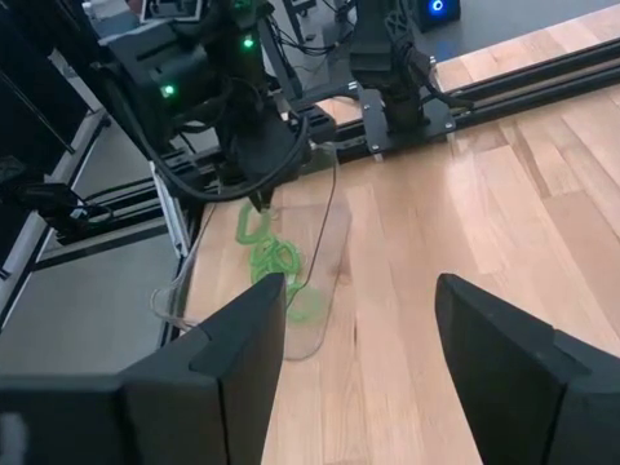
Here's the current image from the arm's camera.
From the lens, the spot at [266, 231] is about 61.8 cm away.
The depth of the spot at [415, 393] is 39.6 cm.
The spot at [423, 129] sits 59.7 cm from the camera.
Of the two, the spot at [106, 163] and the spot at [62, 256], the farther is the spot at [106, 163].
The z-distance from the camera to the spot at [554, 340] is 6.9 cm.
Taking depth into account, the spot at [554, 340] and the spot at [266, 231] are 55.9 cm apart.
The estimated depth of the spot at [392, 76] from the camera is 52.7 cm.
